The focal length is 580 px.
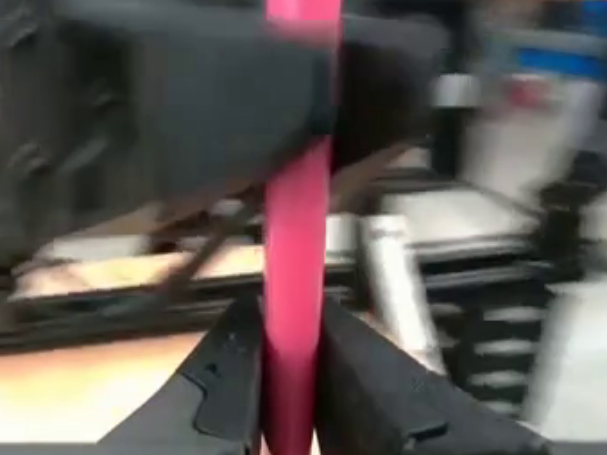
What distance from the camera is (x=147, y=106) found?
0.258 feet

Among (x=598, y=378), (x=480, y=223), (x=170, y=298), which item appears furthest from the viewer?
(x=480, y=223)

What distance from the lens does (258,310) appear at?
0.098 meters

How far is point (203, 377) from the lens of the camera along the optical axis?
2.84 inches

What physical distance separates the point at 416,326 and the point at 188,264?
0.709 ft

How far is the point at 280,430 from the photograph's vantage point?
0.295ft

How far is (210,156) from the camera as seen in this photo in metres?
0.074

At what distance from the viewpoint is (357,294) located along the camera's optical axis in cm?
60.1

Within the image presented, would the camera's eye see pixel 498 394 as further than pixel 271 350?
Yes

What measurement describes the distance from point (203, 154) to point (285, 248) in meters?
0.018

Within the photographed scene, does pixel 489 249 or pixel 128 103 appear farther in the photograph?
pixel 489 249

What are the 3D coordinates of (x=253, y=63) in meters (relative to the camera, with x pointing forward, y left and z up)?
(0.071, 0.006, 0.020)

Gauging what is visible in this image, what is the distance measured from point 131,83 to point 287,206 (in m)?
0.028

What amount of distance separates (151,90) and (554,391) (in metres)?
1.846

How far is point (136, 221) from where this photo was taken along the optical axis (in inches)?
3.53

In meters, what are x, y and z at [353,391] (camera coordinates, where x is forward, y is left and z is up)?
(0.075, -0.006, -0.021)

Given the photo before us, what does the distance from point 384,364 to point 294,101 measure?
1.43 inches

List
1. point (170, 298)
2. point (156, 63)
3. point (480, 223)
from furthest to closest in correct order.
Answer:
point (480, 223), point (170, 298), point (156, 63)

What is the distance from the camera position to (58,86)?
0.309ft

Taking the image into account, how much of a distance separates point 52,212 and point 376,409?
2.77 inches

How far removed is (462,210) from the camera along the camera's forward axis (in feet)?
10.076

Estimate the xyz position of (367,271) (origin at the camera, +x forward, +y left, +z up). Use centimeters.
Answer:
(58.5, -6.1, -4.3)

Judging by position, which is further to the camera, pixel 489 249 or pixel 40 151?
pixel 489 249
